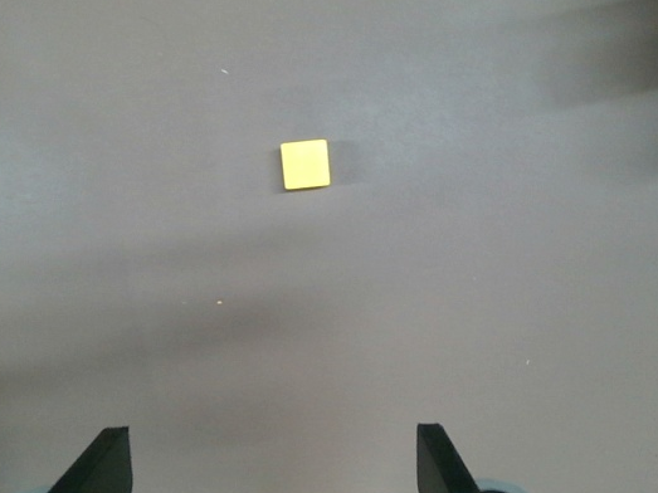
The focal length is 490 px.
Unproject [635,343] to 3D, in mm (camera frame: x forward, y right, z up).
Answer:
(609, 377, -120)

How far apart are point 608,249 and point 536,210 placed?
3.92 inches

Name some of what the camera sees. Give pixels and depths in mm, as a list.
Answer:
- yellow block [305,165]: 532 mm

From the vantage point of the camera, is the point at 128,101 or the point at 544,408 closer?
the point at 128,101

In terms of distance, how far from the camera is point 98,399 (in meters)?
0.618

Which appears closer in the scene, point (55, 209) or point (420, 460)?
point (420, 460)

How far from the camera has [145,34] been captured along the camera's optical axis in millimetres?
553

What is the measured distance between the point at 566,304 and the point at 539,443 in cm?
18.5

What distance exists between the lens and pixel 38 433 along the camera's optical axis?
62.5 cm

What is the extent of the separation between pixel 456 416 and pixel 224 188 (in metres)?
0.409

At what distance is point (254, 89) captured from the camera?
0.564m

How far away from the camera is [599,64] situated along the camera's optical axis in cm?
56.0

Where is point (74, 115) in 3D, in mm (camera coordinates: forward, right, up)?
(565, -302, 156)

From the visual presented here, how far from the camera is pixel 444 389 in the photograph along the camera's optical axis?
617 millimetres

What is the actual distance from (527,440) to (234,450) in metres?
0.380

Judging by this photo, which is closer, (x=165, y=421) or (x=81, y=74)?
(x=81, y=74)

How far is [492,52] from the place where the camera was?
0.559m

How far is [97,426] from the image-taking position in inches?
24.56
